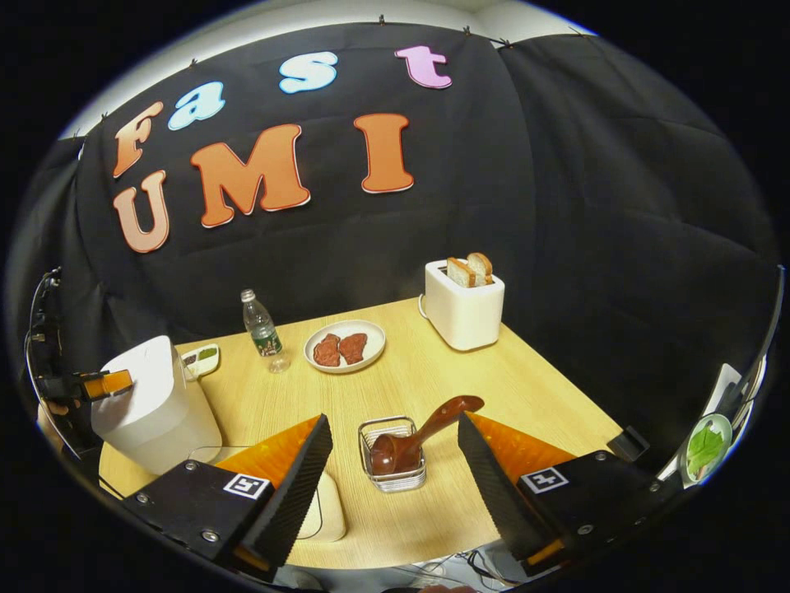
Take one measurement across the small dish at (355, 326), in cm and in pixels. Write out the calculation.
Actual span ≈ 20.1 cm
Opposite edges: (304, 355), (385, 339)
Span in the image = sqrt((385 - 304)^2 + (355 - 339)^2) = 83 px
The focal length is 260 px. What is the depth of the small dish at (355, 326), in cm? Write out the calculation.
Distance from the camera = focal length * actual span / span in the image = 260 * 20.1 / 83 = 63.0 cm
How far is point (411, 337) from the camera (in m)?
0.624
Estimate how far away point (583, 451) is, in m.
0.249
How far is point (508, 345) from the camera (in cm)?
53.2
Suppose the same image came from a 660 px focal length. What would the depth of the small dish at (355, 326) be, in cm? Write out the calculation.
Distance from the camera = focal length * actual span / span in the image = 660 * 20.1 / 83 = 159.8 cm
